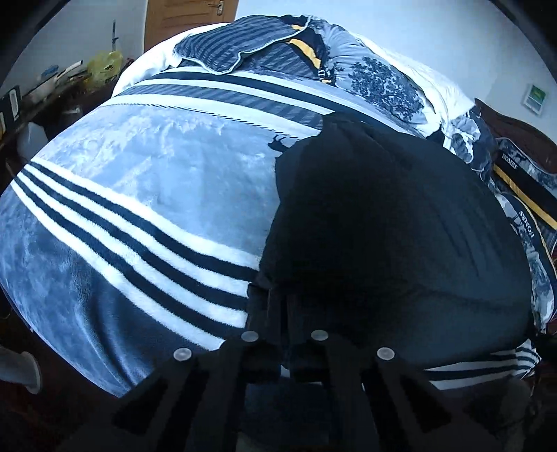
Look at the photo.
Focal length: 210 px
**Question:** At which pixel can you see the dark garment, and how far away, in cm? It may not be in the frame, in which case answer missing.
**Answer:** <383, 222>, 13.2 centimeters

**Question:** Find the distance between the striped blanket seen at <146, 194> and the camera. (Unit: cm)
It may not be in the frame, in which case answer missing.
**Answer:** Approximately 20.1 centimeters.

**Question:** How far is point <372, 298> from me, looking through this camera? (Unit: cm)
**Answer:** Approximately 12.7 centimeters.

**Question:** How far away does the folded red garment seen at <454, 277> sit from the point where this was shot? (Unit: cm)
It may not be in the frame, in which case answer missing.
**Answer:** missing

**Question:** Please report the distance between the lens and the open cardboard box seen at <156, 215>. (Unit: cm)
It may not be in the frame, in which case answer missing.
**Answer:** missing

